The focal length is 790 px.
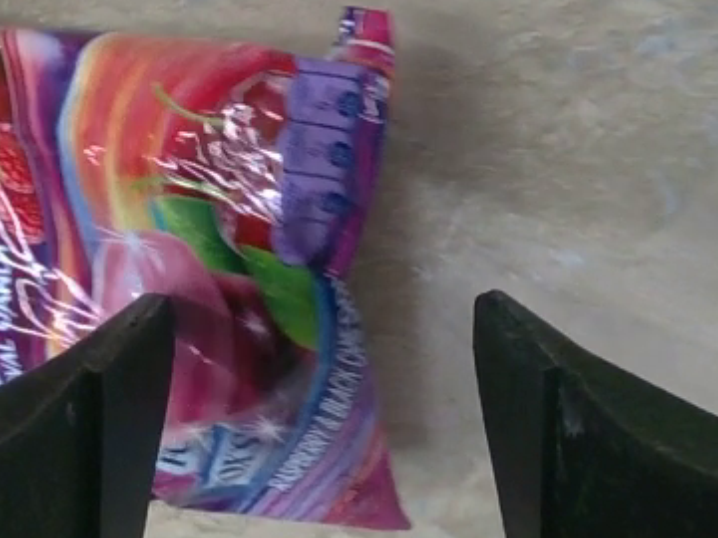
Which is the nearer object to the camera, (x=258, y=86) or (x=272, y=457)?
(x=258, y=86)

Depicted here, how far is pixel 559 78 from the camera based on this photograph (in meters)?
0.156

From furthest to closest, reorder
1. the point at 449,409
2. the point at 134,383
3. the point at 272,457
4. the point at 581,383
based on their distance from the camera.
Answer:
the point at 449,409
the point at 272,457
the point at 134,383
the point at 581,383

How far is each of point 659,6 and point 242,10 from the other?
82 mm

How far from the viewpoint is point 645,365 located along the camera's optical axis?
0.609ft

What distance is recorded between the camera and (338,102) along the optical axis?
0.408 feet

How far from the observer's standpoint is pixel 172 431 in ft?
0.540

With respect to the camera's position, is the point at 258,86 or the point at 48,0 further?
the point at 48,0

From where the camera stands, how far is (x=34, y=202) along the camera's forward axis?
5.86 inches

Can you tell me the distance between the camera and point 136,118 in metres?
0.133

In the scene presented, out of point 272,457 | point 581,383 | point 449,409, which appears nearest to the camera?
point 581,383

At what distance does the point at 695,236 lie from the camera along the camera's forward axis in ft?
0.551

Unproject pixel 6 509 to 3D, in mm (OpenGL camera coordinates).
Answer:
(-34, -23, -75)

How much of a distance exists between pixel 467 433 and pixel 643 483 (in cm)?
13.2

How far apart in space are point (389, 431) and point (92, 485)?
117mm

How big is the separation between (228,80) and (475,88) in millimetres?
56

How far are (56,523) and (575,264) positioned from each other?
124mm

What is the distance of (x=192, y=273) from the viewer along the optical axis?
144mm

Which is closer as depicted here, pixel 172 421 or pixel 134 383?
pixel 134 383

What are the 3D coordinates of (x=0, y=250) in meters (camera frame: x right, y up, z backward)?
(-0.073, 0.004, -0.156)

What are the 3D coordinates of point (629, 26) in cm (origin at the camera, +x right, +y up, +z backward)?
(5.2, 4.7, -14.9)

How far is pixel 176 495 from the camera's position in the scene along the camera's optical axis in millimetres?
182

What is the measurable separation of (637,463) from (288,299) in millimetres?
76
